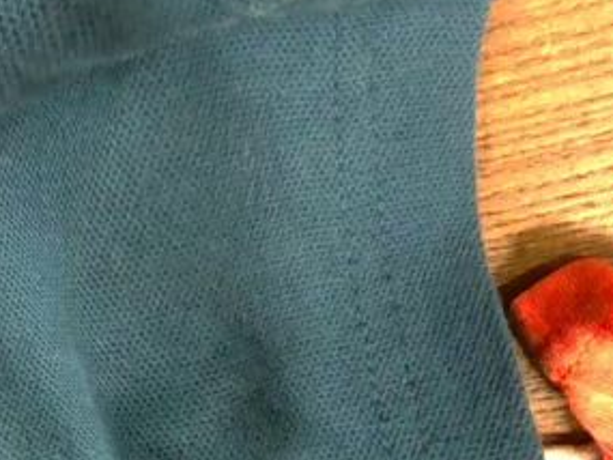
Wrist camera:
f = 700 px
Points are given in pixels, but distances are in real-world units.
point x=136, y=29 / point x=422, y=181 distance: 0.050 meters
point x=497, y=310 z-depth: 0.115 meters
distance from camera to point x=50, y=20: 0.090 meters
range to point x=512, y=24: 0.115 meters
point x=482, y=74 observed depth: 0.118 meters
measured depth of point x=136, y=29: 0.099 meters
camera-to-point x=259, y=284 distance: 0.118 meters
point x=422, y=181 depth (from camera): 0.115 meters
